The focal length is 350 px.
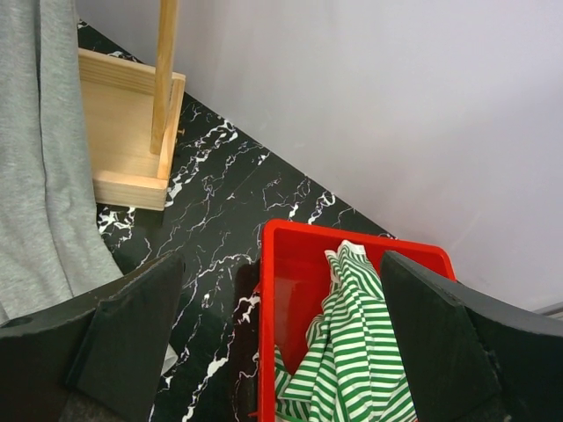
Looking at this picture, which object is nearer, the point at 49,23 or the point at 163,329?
the point at 163,329

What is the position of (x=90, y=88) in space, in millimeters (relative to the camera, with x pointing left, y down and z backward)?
(310, -201, -542)

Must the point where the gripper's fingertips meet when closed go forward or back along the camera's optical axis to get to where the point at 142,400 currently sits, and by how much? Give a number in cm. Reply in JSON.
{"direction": "back", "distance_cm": 4.3}

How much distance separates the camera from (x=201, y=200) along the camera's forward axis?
0.516 meters

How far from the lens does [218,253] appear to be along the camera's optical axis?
48.0cm

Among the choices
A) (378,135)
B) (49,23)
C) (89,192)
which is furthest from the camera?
(378,135)

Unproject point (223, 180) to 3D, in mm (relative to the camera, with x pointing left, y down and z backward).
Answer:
(98, -54, -548)

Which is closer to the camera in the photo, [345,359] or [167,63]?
[345,359]

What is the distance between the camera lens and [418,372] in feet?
0.359

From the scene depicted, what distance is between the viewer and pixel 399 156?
1.654ft

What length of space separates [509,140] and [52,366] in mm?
491

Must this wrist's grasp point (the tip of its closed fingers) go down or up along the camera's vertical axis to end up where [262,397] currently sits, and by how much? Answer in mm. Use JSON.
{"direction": "down", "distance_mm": 157}

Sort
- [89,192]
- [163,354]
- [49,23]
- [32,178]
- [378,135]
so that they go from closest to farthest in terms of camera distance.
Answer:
[163,354], [49,23], [32,178], [89,192], [378,135]

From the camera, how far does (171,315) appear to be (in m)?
0.134

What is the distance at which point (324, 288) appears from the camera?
0.500 metres

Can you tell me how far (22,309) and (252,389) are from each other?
255mm

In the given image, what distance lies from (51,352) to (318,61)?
0.472m

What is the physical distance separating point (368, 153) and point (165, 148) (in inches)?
11.66

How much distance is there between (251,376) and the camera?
1.345 ft

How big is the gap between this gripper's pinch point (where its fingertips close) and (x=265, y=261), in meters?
0.263

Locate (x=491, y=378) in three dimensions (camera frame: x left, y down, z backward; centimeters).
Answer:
(-4.3, 3.4, -7.1)

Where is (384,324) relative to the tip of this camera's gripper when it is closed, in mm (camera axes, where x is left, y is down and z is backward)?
(-110, 100, -224)

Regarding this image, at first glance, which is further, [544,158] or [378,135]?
[378,135]

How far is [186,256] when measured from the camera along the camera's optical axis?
461mm

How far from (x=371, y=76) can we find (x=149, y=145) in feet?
1.113

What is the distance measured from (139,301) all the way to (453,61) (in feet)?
1.391

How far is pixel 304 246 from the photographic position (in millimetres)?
474
